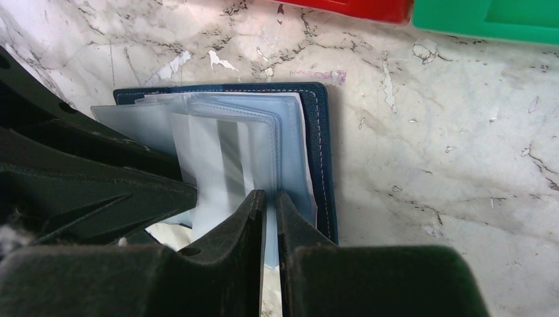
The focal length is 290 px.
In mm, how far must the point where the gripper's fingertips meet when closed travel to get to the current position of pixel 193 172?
51

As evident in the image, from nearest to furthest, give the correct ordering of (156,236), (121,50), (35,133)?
(35,133) → (121,50) → (156,236)

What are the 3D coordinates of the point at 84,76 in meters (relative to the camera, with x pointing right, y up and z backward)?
(-0.155, 0.066, -0.223)

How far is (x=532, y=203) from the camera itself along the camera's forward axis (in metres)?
0.10

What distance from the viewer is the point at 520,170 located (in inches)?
3.88

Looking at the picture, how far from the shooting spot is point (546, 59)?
86 mm

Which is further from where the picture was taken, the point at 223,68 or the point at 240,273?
the point at 223,68

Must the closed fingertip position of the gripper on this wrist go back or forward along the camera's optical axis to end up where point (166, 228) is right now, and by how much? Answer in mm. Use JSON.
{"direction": "forward", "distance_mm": 88}

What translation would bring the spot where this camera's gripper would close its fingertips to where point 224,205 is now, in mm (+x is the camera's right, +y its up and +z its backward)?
(-28, -7, -18)

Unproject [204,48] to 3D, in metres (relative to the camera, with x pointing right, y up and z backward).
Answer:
(-0.041, 0.059, -0.152)

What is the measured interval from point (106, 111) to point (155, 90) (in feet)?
0.11

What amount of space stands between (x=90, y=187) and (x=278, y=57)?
0.11 metres

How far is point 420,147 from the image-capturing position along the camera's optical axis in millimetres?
113

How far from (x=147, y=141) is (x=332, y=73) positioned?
0.12 m

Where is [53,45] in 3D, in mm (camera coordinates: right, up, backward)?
(-186, 94, -231)

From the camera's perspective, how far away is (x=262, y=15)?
12.8 centimetres

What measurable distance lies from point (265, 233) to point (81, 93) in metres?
0.20

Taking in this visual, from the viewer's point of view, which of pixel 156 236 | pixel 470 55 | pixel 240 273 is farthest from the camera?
pixel 156 236

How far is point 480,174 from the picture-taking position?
105mm

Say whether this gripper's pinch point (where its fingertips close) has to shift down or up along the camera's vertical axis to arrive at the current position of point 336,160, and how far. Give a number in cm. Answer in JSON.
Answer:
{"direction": "up", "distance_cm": 1.9}

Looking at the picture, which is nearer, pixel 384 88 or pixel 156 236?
pixel 384 88

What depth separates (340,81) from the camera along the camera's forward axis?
4.74 inches

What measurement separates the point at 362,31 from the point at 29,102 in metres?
0.16

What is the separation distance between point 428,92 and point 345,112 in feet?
0.11

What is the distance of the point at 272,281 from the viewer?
7.44 inches

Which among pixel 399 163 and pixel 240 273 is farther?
pixel 399 163

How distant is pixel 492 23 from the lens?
6.2 centimetres
